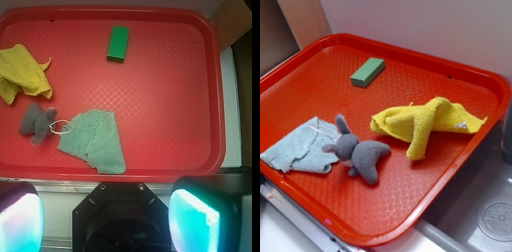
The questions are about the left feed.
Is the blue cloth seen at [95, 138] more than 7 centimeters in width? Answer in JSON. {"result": true}
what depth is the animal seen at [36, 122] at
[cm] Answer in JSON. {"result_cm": 25.2}
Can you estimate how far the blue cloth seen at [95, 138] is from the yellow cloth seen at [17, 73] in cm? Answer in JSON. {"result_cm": 16.1}
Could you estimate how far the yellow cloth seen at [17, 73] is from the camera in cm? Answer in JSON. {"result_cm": 26.5}
